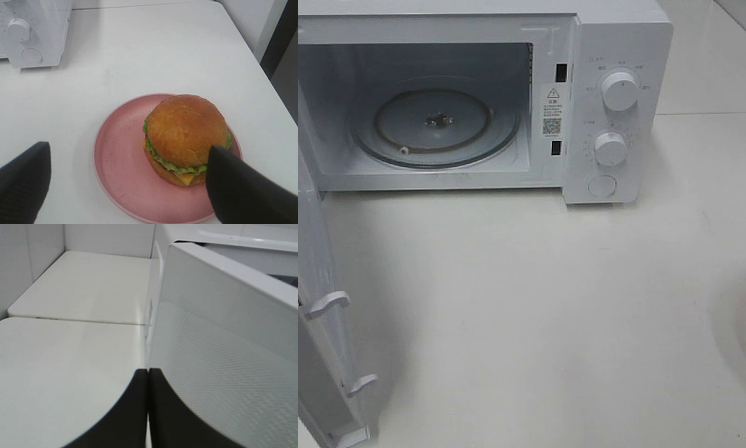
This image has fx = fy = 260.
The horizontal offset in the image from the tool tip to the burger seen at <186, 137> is 69 millimetres right.
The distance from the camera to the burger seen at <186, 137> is 309 millimetres.
